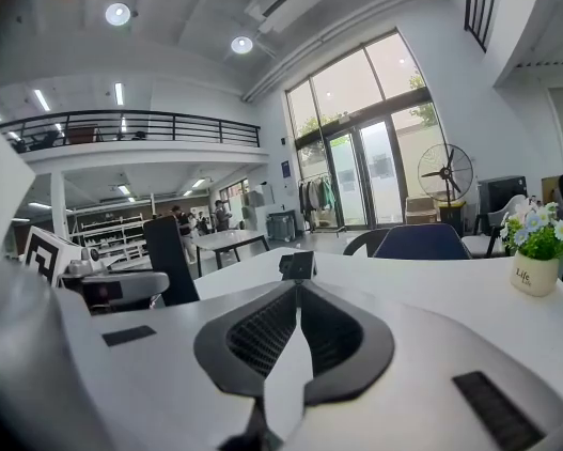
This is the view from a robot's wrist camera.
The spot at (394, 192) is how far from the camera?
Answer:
274 cm
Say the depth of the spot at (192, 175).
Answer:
496 cm
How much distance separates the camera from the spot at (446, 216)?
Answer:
176 cm
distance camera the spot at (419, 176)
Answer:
162 cm
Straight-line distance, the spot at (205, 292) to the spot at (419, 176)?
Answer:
251 cm
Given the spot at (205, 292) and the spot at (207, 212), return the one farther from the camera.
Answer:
the spot at (207, 212)
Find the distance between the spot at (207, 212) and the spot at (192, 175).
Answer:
200 cm
